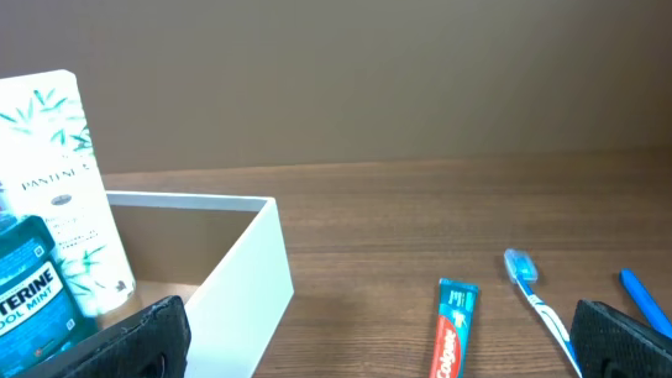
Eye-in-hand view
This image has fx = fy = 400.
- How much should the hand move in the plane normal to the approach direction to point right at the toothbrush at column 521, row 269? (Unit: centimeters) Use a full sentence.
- Aligning the claw with the toothbrush at column 521, row 269 in the end effector's frame takes 12.1 cm right and 16.8 cm down.
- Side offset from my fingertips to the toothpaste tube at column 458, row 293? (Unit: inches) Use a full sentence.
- Seen from the wrist camera, the toothpaste tube at column 458, row 293 is offset from the fingertips by 2.3 in right.
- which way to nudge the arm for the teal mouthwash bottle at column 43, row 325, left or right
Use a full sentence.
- Aligning the TCP with the teal mouthwash bottle at column 43, row 325 requires a shift to the left.
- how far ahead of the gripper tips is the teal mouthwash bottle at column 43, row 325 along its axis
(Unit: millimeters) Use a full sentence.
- The approach depth from the fingertips to the teal mouthwash bottle at column 43, row 325 is about 123 mm.
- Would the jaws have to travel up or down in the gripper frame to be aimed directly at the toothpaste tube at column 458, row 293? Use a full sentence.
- To aim directly at the toothpaste tube at column 458, row 293, the end effector must shift, in its own frame, down.
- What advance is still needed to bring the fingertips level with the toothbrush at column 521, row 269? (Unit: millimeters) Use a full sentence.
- Moving straight along its axis, the tool tip reaches the level of the toothbrush at column 521, row 269 after 229 mm.
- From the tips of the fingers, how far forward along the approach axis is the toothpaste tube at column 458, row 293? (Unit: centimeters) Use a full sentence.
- The forward offset of the toothpaste tube at column 458, row 293 from the gripper's fingertips along the gripper's pointing direction is 20.1 cm.
